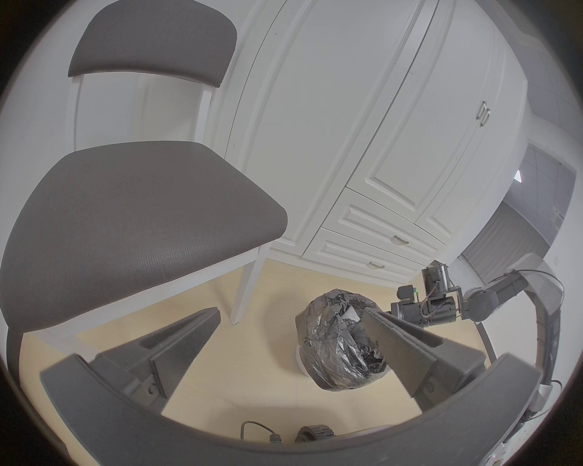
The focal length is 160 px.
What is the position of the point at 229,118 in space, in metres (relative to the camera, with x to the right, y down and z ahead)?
(-0.177, -0.331, 0.372)

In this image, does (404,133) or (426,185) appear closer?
(404,133)

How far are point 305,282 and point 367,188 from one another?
483 millimetres

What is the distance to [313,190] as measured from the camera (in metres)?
0.52

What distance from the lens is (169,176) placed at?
183 mm

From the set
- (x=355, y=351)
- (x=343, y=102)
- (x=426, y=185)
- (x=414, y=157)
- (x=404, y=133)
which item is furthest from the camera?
(x=426, y=185)

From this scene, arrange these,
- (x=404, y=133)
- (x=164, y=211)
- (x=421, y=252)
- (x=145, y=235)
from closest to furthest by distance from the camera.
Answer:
(x=145, y=235), (x=164, y=211), (x=404, y=133), (x=421, y=252)

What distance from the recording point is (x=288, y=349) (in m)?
0.46

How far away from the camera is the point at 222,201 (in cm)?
18.9

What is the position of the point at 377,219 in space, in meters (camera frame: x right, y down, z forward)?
(0.352, -0.055, 0.583)

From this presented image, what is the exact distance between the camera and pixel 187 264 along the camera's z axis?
0.390 feet

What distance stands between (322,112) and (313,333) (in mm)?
566

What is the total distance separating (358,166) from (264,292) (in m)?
0.57

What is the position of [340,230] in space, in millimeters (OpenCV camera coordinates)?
(202, -12, 619)

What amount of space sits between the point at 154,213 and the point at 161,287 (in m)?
0.08

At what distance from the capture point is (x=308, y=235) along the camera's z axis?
63.6 centimetres

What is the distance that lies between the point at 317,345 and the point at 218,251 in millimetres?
301

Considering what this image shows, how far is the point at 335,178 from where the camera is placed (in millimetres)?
488

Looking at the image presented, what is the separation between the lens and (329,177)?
486 mm

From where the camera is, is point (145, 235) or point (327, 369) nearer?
point (145, 235)

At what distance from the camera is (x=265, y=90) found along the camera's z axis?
12.95 inches

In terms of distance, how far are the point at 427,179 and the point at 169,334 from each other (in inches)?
29.78

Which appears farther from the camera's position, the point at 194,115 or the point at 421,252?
the point at 421,252
